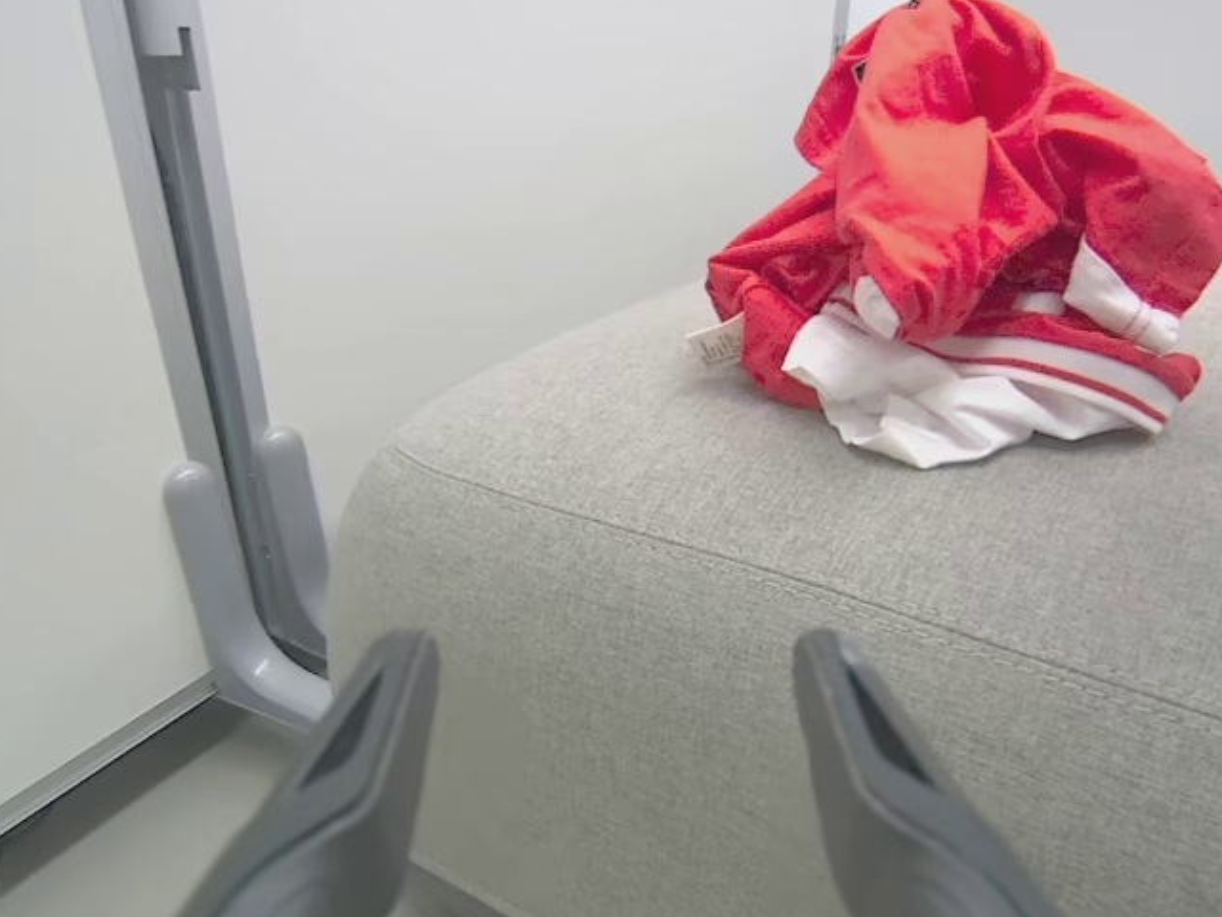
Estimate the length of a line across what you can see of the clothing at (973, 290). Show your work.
Physical size ≈ 16.3 cm
Edge pixels: (875, 453), (1097, 85)
Size in pixels = sqrt((1097 - 875)^2 + (453 - 85)^2) = 430 px
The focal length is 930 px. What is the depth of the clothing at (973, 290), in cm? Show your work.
Distance = focal length * physical size / size in pixels = 930 * 16.3 / 430 = 35.3 cm
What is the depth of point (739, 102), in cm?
114.2
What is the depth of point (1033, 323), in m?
0.348
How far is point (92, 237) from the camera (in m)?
0.531
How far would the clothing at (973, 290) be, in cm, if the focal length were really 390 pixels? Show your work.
Distance = focal length * physical size / size in pixels = 390 * 16.3 / 430 = 14.8 cm
